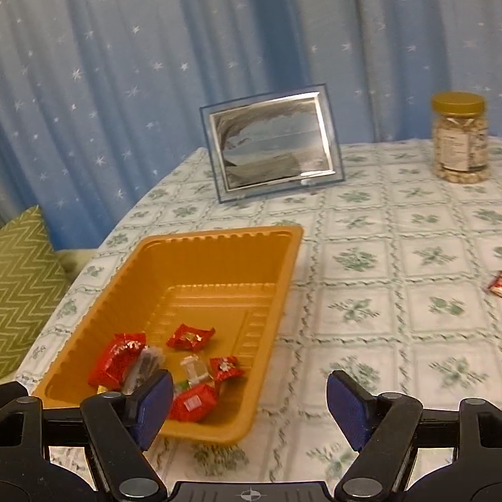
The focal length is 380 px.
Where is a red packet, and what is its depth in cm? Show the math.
Location: (195, 401)
Edge pixels: (182, 392), (203, 417)
Size in pixels = √((203 - 182)² + (417 - 392)²) = 33 px
Physical size ≈ 2.8 cm
Distance from the camera = focal length × physical size / size in pixels = 380 × 2.8 / 33 = 32.2 cm
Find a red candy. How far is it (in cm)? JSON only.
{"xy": [124, 348], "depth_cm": 35.2}
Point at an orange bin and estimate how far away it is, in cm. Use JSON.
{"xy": [226, 281], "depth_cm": 47.8}
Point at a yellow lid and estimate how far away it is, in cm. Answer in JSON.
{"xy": [465, 104], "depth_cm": 47.6}
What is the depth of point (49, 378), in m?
0.320
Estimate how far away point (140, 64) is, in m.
0.798
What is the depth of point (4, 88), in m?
0.889
